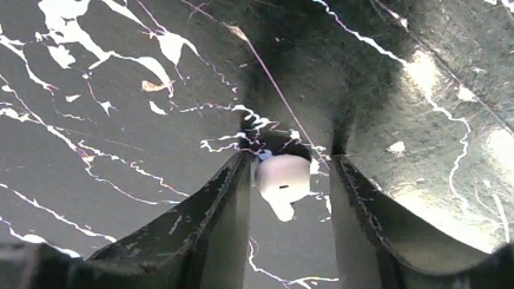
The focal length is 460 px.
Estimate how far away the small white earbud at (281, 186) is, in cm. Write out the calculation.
Actual size ≈ 1.7 cm
Endpoints: (256, 186), (309, 186)
Size in the image = 309 - 256 = 53 px
Distance from the camera = focal length * actual size / size in the image = 460 * 1.7 / 53 = 14.8 cm
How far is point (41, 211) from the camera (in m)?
0.183
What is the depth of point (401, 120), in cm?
13.7
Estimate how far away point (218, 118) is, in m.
0.143
